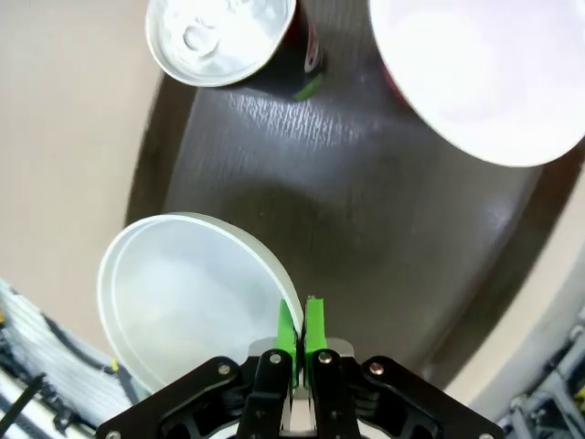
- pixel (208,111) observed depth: 21.4 cm
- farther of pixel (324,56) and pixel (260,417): pixel (324,56)
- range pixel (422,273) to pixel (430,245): 2.3 cm
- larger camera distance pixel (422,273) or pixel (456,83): pixel (422,273)
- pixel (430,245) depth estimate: 22.8 cm
